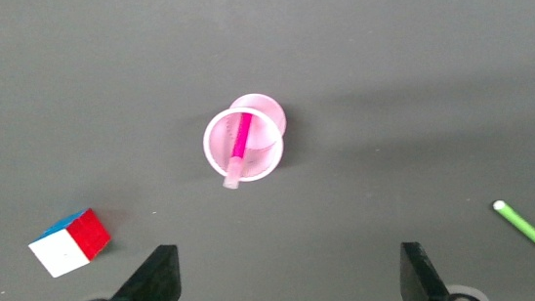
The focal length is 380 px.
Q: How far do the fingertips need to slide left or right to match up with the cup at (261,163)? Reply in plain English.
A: Looks like 58 mm left.
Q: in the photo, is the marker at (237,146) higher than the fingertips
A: Yes.
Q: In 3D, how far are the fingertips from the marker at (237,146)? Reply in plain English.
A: Distance is 304 mm.
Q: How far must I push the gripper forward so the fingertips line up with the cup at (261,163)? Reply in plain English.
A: 311 mm or so.
